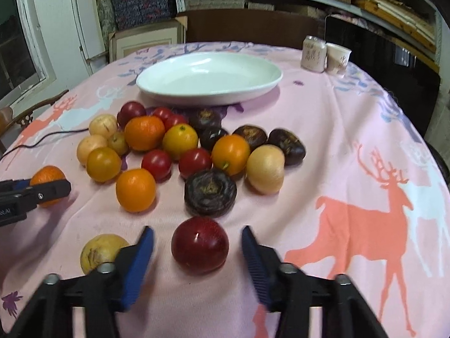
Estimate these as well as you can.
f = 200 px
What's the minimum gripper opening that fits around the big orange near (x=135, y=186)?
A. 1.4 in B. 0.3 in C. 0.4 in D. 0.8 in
A
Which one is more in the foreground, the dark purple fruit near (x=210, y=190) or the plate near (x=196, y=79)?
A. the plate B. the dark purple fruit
B
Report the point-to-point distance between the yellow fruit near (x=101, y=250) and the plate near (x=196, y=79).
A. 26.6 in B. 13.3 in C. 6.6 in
B
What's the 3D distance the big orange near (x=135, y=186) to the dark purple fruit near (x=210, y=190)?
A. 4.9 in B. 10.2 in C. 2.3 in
C
